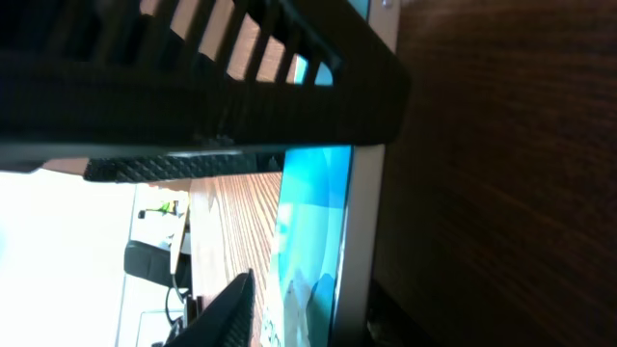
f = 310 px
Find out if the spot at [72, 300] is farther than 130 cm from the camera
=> yes
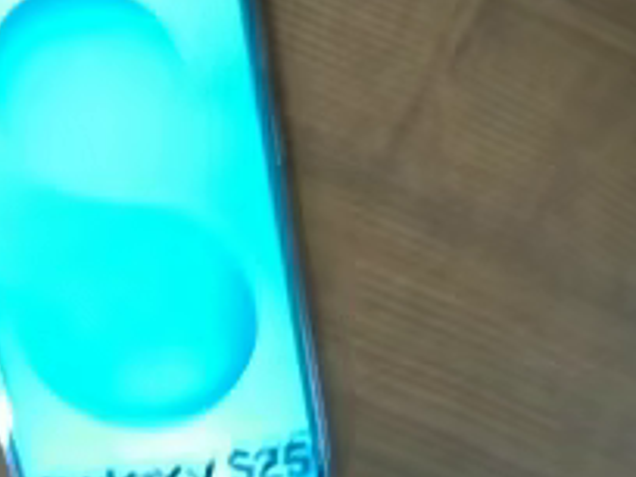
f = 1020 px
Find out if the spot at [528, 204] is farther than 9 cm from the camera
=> yes
